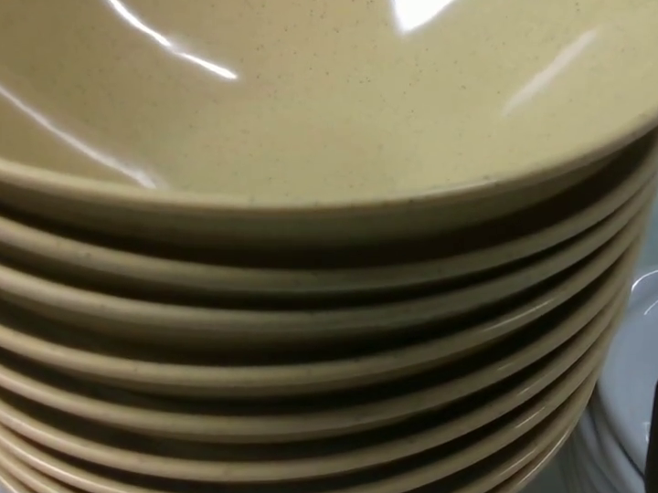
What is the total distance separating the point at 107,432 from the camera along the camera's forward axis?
0.181 m

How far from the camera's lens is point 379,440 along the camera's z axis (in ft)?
0.598

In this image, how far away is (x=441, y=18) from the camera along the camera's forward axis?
11.52 inches

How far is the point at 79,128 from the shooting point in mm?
271

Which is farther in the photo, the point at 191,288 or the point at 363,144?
the point at 363,144

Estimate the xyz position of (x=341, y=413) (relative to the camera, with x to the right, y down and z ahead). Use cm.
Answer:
(0.3, 3.5, 17.4)

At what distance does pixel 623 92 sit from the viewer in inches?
8.24

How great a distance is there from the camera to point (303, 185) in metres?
0.266

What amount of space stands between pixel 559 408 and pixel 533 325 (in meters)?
0.042

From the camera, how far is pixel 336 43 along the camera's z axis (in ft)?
1.001

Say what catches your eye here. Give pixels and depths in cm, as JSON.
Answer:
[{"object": "top bowl", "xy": [263, 42], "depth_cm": 30.6}]

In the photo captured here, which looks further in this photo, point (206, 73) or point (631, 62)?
point (206, 73)

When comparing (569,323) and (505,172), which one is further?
(569,323)

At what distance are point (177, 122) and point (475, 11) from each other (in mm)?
110

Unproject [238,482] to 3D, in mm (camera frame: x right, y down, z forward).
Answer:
(-19, 50, 179)

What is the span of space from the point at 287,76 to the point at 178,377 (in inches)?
6.59

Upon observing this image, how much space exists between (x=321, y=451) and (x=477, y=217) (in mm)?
63

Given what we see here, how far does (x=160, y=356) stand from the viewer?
16.6 cm
